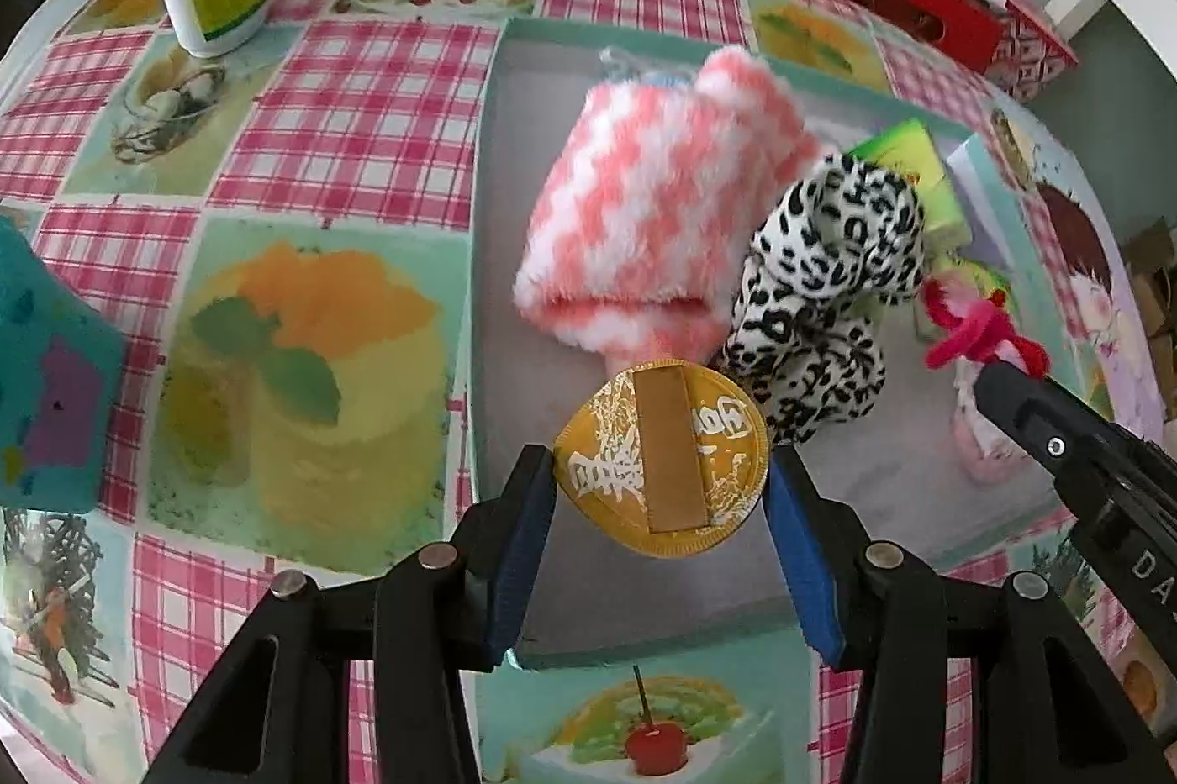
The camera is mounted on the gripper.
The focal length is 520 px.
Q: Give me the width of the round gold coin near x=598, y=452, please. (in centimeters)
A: 4.7 centimeters
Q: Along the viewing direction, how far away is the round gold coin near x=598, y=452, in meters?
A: 0.119 meters
